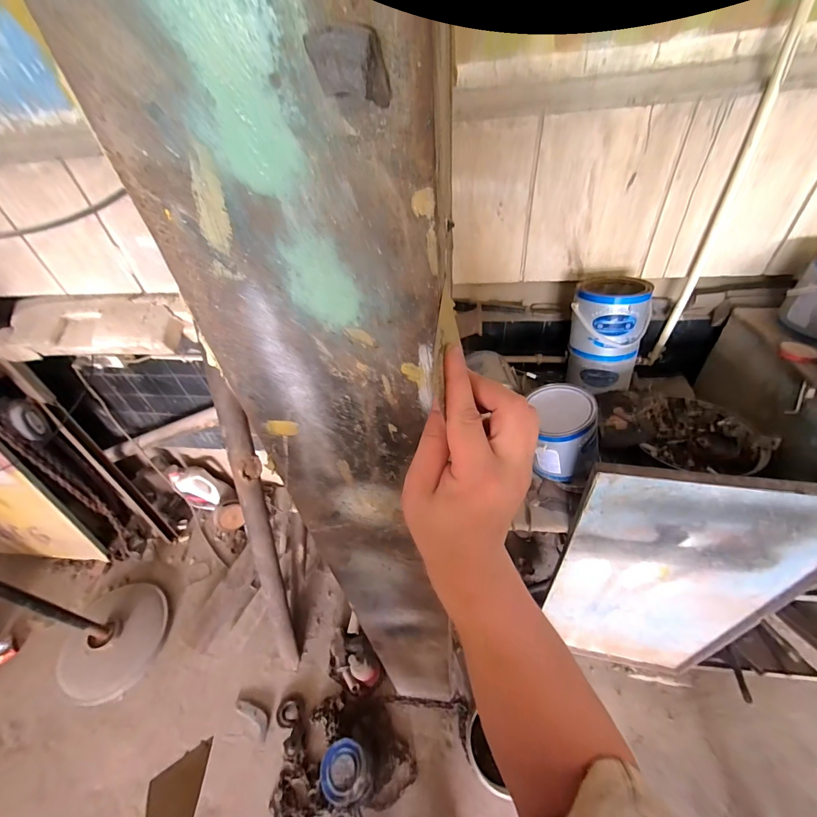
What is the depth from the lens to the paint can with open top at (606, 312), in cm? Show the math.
Edges: (571, 316), (651, 316)
True size across the line of sight: about 19.2 cm
Size in pixels = 651 - 571 = 80 px
Focal length: about 380 px
Distance from the camera = focal length * true size / size in pixels = 380 * 19.2 / 80 = 91.2 cm
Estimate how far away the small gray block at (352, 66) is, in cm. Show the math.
Edges: (304, 35), (388, 106)
True size across the line of sight: about 4.6 cm
Size in pixels = sqrt((388 - 304)^2 + (106 - 35)^2) = 110 px
Distance from the camera = focal length * true size / size in pixels = 380 * 4.6 / 110 = 15.9 cm
